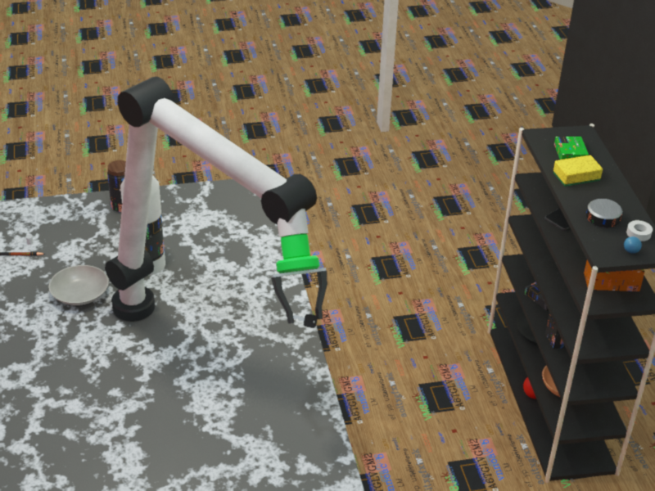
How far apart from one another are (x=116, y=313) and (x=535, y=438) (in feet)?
4.398

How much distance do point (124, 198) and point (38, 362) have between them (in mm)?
423

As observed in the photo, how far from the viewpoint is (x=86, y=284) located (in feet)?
8.658

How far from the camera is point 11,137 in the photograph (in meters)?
4.424

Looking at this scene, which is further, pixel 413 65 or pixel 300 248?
pixel 413 65

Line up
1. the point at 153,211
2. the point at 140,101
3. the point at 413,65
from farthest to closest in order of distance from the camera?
the point at 413,65, the point at 153,211, the point at 140,101

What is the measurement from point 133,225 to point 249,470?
574 mm

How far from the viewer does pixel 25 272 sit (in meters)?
2.672

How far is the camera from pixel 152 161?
7.409ft

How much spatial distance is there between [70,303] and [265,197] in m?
0.663

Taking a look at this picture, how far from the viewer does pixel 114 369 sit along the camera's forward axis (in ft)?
7.950

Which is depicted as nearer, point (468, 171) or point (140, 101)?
point (140, 101)

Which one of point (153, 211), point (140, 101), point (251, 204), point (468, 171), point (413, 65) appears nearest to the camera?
point (140, 101)

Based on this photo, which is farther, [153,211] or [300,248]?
[153,211]

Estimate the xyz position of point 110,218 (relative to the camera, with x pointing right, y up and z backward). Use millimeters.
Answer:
(-556, 70, -2854)

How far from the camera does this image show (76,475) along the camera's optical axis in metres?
2.190

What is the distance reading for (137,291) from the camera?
8.268ft

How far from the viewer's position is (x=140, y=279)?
2.500 m

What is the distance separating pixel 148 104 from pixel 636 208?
4.425 feet

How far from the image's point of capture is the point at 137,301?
253.6cm

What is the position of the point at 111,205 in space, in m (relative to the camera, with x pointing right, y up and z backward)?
(-0.556, 0.102, -2.870)

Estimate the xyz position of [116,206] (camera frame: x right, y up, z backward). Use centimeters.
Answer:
(-54.1, 10.0, -285.7)

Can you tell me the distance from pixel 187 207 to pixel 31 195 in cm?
142.4
